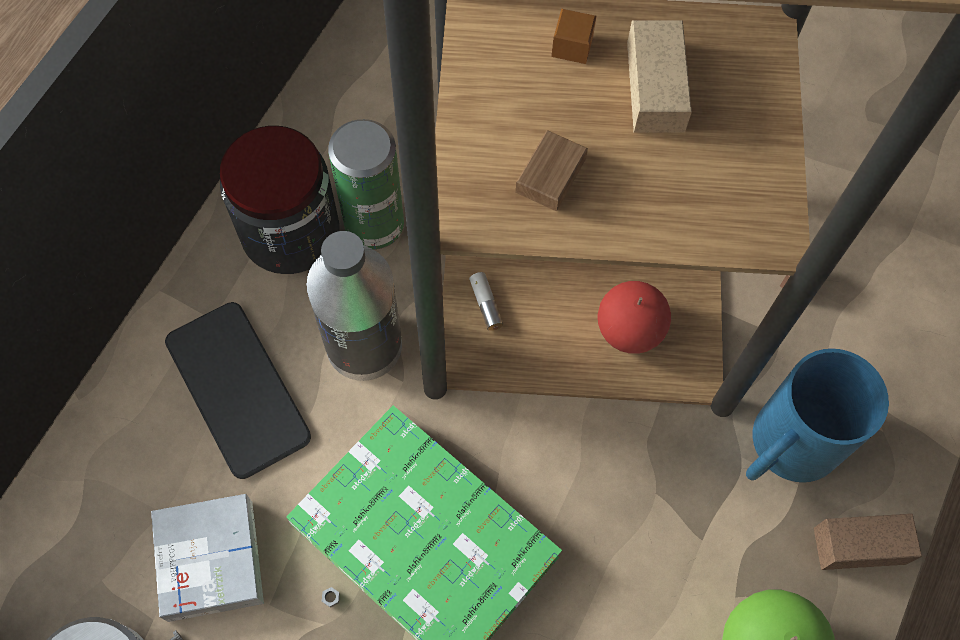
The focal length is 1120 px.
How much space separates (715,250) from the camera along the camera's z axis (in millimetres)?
702

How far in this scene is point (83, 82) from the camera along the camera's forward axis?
0.881 metres

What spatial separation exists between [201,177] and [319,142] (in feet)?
0.567

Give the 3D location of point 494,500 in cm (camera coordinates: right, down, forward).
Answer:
(1.1, 14.1, 87.6)

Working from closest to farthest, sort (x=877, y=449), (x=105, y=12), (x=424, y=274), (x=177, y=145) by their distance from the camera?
(x=424, y=274) → (x=105, y=12) → (x=877, y=449) → (x=177, y=145)

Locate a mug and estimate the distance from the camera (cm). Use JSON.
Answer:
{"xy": [827, 407], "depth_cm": 93.0}

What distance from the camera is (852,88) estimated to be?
1.063 m

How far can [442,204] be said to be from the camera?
712mm

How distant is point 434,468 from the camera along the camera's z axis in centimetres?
88.6

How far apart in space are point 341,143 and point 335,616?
0.368 m

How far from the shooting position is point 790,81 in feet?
2.465

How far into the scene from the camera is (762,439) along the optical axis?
0.902 metres

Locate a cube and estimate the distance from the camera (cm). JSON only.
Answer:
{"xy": [573, 36], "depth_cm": 73.4}

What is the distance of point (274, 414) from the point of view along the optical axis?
92.3 cm

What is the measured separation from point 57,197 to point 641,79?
0.493m

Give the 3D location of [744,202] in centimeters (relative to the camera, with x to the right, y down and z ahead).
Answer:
(16.9, -7.5, 71.5)

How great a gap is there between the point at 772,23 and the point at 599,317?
27.5cm

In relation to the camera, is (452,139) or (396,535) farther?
(396,535)

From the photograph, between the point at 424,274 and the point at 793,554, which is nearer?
the point at 424,274
